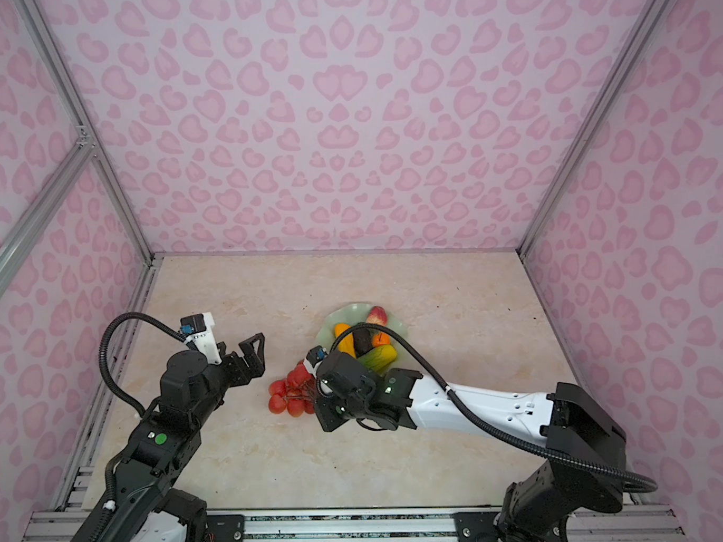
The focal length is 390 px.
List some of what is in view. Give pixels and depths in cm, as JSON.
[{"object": "aluminium frame diagonal bar", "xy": [82, 147], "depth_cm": 91.4}]
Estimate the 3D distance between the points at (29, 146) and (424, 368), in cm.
85.2
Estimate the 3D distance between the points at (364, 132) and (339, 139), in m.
0.063
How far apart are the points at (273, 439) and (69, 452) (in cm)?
46.8
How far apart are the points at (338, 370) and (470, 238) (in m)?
0.817
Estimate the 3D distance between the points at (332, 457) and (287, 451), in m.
0.098
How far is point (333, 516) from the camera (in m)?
0.777
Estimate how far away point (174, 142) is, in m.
0.989
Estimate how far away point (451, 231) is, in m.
1.219
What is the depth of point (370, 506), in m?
0.785
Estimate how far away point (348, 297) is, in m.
1.129
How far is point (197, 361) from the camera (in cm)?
57.1
